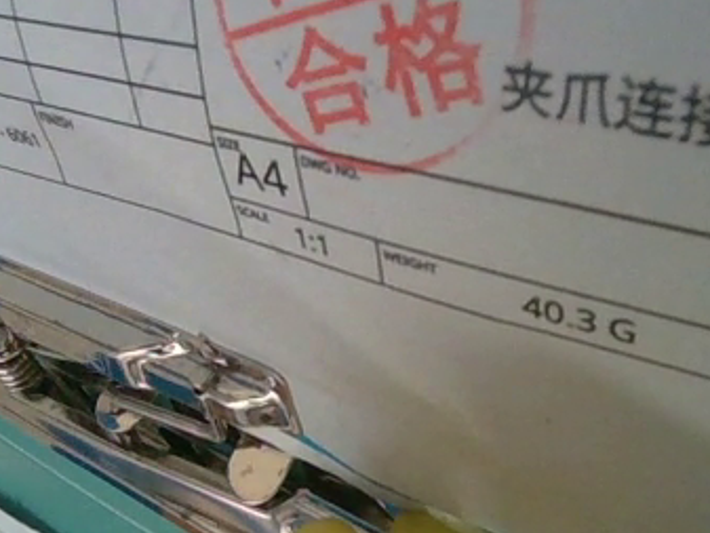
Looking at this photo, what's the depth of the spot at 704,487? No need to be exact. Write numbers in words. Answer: Sixty-one millimetres
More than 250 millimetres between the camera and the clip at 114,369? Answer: No
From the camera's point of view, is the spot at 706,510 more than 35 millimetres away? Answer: Yes
